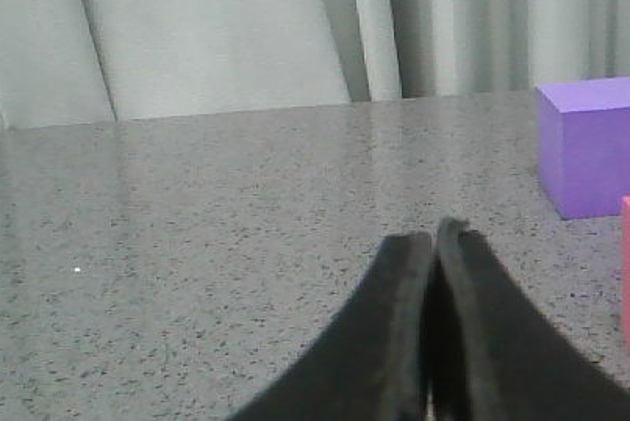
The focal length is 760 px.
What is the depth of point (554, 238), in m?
0.39
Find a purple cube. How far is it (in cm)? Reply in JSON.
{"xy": [607, 130], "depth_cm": 39.5}
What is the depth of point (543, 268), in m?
0.36
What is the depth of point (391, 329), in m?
0.09
